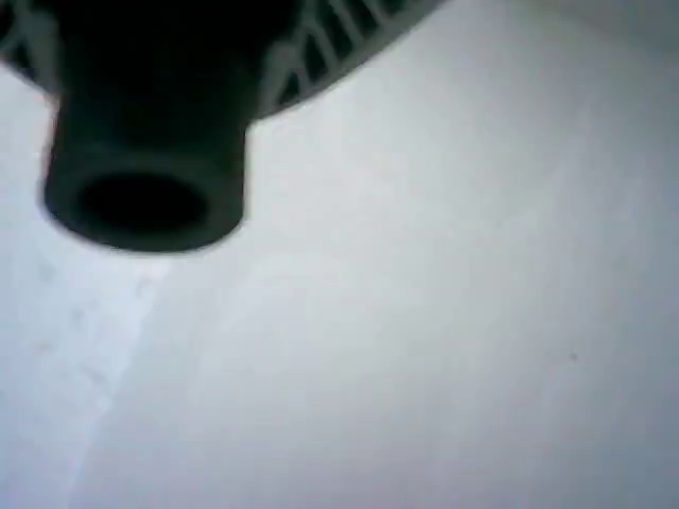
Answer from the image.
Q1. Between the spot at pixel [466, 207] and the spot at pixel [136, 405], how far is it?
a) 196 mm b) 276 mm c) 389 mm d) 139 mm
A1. a) 196 mm

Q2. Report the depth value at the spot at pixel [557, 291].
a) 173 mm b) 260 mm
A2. b) 260 mm

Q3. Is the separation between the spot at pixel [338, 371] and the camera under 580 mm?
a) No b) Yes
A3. b) Yes

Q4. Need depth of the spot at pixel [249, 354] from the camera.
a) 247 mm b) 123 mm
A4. a) 247 mm

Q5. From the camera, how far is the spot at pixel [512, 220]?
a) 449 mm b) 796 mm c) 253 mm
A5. c) 253 mm

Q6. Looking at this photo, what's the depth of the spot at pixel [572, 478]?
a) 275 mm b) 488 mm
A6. a) 275 mm

